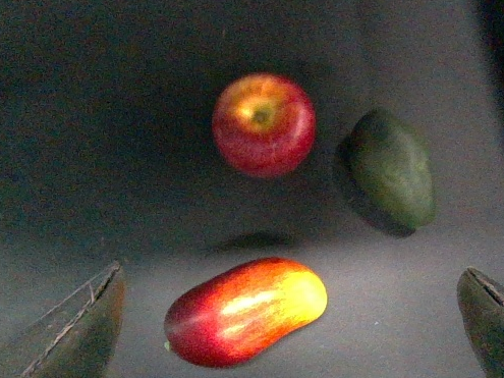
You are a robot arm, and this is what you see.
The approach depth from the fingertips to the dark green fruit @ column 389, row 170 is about 7.8 in.
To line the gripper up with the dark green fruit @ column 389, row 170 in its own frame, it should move 3.6 in right and 2.8 in down.
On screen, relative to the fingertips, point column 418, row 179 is higher.
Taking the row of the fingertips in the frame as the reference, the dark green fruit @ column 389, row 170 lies above it.
